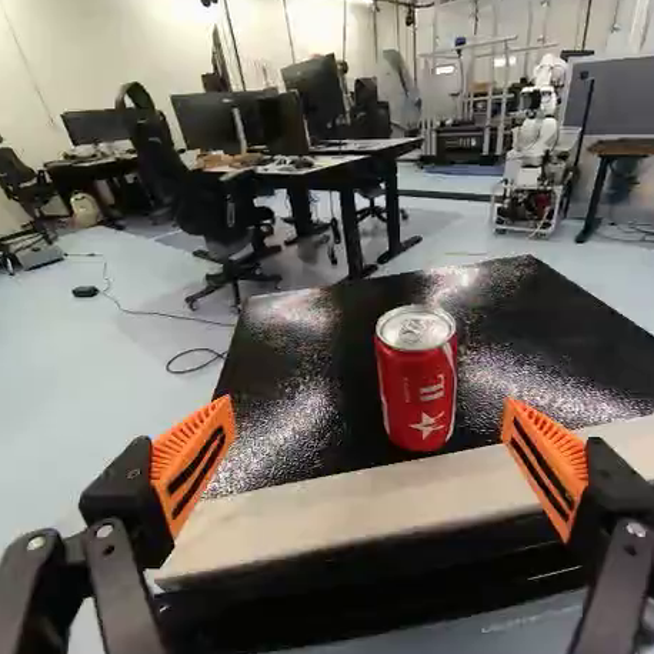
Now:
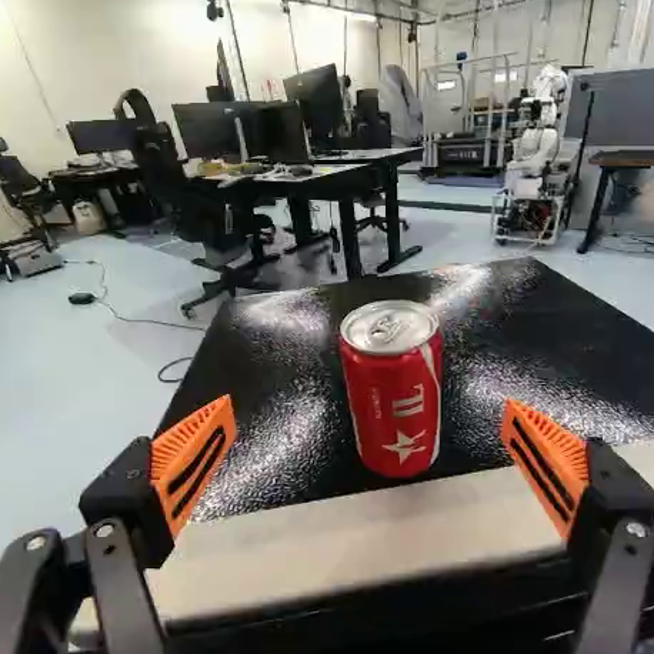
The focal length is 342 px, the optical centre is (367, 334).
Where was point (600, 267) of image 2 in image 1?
[598, 257]
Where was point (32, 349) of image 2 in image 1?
[39, 342]
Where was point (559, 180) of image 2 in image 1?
[558, 169]
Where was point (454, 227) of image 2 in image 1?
[454, 216]
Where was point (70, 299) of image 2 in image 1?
[74, 292]
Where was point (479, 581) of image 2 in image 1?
[489, 531]
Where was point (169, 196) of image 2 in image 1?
[171, 190]
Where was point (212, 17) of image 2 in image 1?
[206, 3]
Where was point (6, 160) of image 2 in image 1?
[2, 152]
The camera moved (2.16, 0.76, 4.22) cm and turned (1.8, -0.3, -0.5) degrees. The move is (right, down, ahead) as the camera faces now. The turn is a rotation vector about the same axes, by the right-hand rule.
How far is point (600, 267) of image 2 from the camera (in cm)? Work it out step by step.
Match in image 1: (598, 257)
Lens distortion: small
With the camera's turn undone = (598, 257) rotated by (-1.8, 0.3, 0.5) degrees = (600, 270)
Parallax in y = 270 − 267 = 3 px, too small to triangulate
Depth ≈ 237.6 cm
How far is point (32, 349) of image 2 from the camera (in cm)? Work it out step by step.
Match in image 1: (39, 342)
Lens distortion: too large to triangulate
Depth ≈ 202.3 cm
